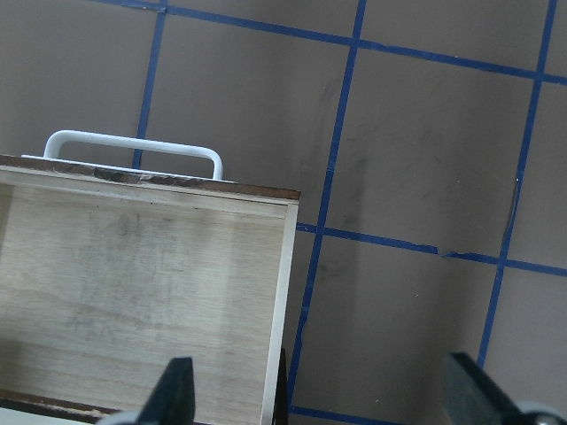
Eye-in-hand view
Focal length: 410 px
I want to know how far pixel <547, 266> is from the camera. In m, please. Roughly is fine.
approx. 0.53 m
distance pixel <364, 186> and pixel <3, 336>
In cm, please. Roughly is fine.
approx. 43 cm
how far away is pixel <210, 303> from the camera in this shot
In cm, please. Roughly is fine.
approx. 41 cm
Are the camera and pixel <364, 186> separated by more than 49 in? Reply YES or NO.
NO
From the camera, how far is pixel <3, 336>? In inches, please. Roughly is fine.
approx. 16 in
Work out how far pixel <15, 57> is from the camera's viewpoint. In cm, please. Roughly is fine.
approx. 51 cm
